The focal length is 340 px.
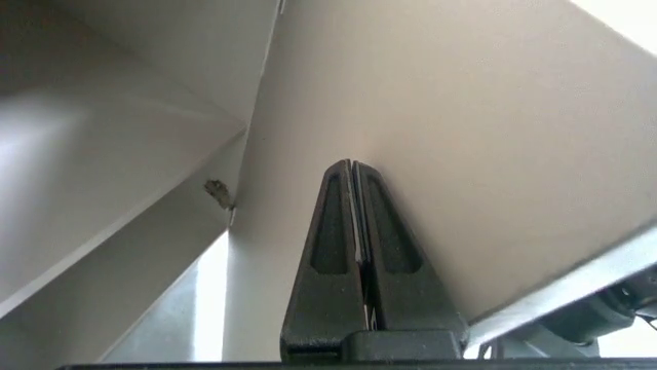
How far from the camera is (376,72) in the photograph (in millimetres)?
156

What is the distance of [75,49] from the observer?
0.439 meters

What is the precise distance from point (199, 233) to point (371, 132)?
53.6cm

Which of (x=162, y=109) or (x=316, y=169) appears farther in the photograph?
(x=162, y=109)

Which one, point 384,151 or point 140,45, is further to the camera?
point 140,45

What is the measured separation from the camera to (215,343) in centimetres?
67.3

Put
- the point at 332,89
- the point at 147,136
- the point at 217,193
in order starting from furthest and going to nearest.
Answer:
the point at 217,193 > the point at 147,136 > the point at 332,89

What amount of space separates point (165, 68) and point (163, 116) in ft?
0.294

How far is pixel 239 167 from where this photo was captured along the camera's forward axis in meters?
0.533

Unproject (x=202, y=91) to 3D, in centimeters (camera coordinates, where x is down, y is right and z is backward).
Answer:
(-13.9, -18.0, -47.9)

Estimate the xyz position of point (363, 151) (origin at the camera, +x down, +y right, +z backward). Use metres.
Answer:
(-0.018, 0.017, -0.158)

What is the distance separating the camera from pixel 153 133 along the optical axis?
0.411 m

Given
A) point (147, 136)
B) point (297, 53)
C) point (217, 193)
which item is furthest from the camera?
point (217, 193)

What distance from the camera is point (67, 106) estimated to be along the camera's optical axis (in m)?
0.383

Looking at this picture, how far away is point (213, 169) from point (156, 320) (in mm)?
322

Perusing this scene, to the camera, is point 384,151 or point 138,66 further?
point 138,66

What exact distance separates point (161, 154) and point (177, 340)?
424 mm

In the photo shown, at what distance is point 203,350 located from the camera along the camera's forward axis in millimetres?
656

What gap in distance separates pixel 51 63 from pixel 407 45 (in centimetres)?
47.7

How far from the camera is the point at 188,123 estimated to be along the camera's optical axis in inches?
17.48

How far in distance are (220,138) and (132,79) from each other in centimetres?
14.5

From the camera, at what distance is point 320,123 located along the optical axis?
0.212 meters

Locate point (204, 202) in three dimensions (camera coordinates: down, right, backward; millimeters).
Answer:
(26, -232, -629)
